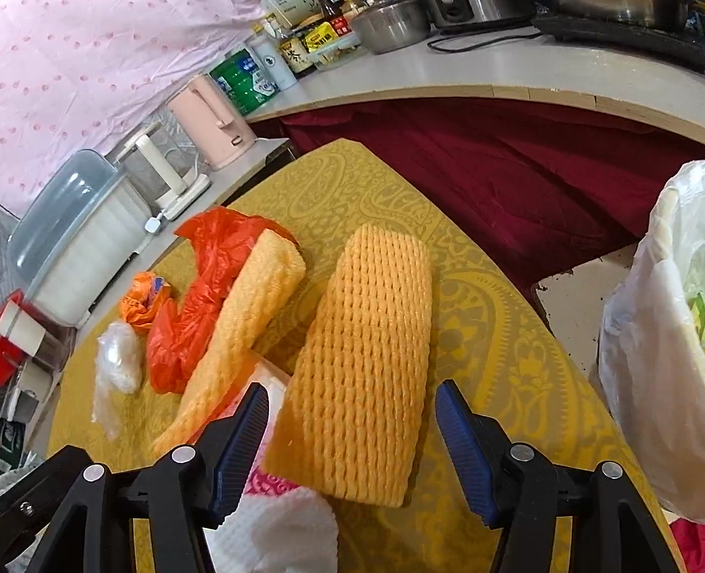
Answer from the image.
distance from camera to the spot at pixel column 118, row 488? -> The camera is 57 mm from the spot at pixel column 118, row 488.
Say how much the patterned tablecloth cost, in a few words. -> Can't tell from the photo.
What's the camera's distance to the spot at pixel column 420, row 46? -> It's about 548 mm away.
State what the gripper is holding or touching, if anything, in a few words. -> Nothing; its jaws are open.
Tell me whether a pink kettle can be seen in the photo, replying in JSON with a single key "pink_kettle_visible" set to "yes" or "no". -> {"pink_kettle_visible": "yes"}
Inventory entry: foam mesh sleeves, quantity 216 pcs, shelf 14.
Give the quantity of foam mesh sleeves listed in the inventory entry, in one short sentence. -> The entry lists 216 pcs of foam mesh sleeves.
